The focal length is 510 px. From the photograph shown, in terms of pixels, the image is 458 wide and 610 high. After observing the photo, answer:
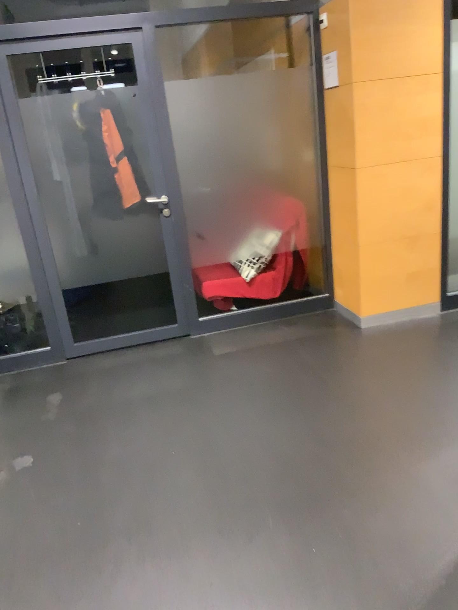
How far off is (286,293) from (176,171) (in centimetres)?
131

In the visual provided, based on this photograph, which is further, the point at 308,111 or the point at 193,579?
the point at 308,111

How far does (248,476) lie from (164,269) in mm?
1868

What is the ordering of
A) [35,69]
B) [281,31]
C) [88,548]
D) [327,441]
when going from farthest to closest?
[281,31] > [35,69] > [327,441] > [88,548]

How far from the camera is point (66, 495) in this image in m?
2.18

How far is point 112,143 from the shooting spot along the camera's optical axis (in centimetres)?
331

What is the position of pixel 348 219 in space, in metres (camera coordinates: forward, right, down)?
(3.43, 0.81, -0.53)

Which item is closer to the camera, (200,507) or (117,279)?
(200,507)

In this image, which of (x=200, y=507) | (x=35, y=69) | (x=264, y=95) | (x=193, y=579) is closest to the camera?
(x=193, y=579)

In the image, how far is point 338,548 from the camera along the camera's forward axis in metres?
1.75

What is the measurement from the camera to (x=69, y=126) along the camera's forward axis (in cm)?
324

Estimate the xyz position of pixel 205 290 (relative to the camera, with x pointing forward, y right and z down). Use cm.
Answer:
(379, -17, -6)

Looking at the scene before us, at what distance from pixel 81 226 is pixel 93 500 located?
190 cm

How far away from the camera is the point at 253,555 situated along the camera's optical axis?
1762 millimetres

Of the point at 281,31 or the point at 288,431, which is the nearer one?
the point at 288,431

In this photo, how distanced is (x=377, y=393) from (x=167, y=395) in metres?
1.17

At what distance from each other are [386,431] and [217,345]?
1.45 meters

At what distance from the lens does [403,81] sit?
3.10 metres

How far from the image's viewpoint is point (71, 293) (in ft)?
12.0

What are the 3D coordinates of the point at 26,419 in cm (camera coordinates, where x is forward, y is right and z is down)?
(288, -114, 68)

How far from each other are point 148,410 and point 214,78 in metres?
2.17

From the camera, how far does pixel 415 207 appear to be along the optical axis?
337cm

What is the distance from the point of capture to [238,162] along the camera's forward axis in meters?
3.51
